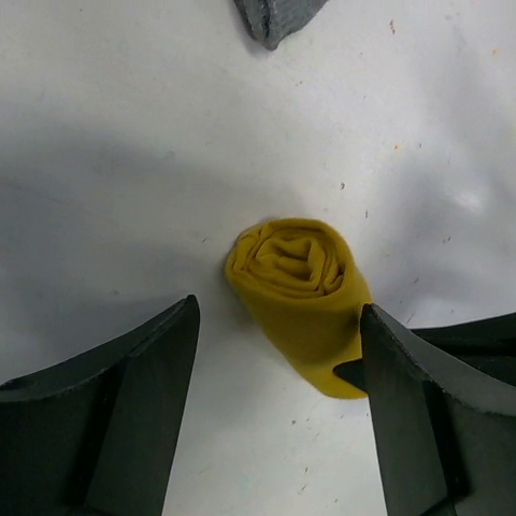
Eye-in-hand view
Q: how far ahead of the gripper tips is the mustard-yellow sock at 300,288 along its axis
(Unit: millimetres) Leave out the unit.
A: 12
